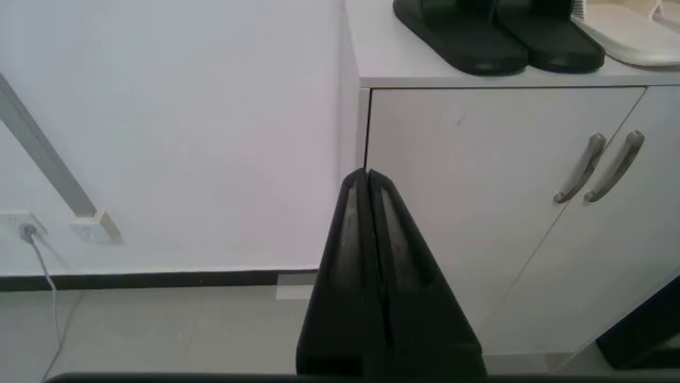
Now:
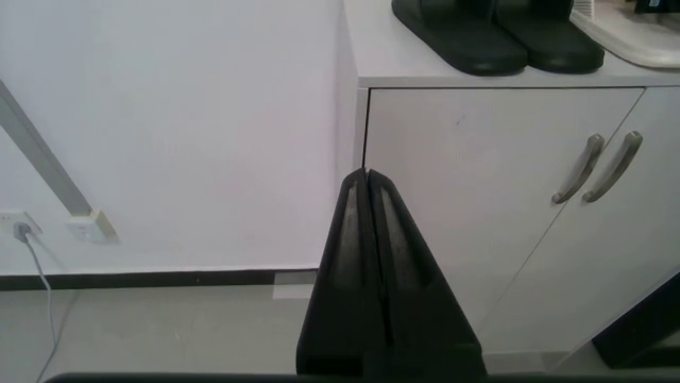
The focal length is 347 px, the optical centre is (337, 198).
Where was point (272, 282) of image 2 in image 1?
[275, 283]
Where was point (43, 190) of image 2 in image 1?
[48, 191]
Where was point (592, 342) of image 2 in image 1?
[596, 342]
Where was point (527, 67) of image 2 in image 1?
[528, 67]
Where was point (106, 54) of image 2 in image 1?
[111, 56]
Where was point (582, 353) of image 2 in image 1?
[586, 354]
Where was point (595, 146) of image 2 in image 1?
[597, 145]
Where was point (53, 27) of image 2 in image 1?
[59, 30]
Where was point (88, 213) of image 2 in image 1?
[93, 214]
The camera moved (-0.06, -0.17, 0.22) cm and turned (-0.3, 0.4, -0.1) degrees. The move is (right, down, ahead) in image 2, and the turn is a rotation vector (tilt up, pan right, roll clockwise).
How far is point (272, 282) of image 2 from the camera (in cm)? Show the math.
Same point in image 1: (275, 283)
Lens distortion: small
Without the rotation = (275, 283) rotated by (0.3, -0.4, 0.1) degrees = (272, 281)
Disparity in y = 281 - 282 = -1 px, too small to triangulate
Depth ≈ 89.7 cm
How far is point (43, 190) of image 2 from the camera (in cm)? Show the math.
Same point in image 1: (48, 191)
Lens distortion: small
Without the rotation = (48, 191) rotated by (0.3, -0.4, 0.1) degrees = (44, 189)
Disparity in x = 44 - 43 = 1 px, too small to triangulate
Depth ≈ 65.0 cm
